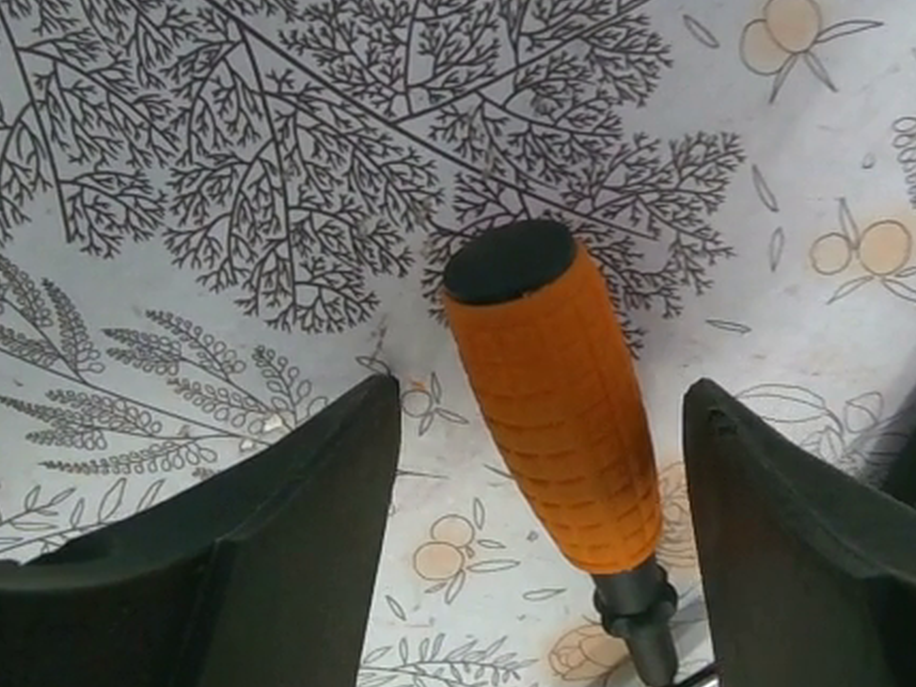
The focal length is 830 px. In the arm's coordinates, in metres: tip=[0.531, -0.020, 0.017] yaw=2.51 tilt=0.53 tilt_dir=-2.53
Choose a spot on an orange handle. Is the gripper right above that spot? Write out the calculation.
Orange handle: at (545, 355)
Going straight down, the gripper lands at: (537, 394)
Offset right in the picture: about -0.003 m
Offset up in the picture: about 0.018 m
Picture right, in the arm's axes = (cos(yaw), sin(yaw)) = (cos(2.51), sin(2.51)) = (-0.807, 0.590)
Picture up, in the arm's axes = (-sin(yaw), cos(yaw)) = (-0.590, -0.807)
Move = offset right * picture right + offset up * picture up = -0.003 * (-0.807, 0.590) + 0.018 * (-0.590, -0.807) = (-0.008, -0.016) m
New position = tip + move = (0.531, -0.020) + (-0.008, -0.016) = (0.523, -0.036) m
Distance to move = sqrt((-0.008)^2 + (-0.016)^2) = 0.018 m
Lined up (within 0.02 m)? 0.018 < 0.02, so yes
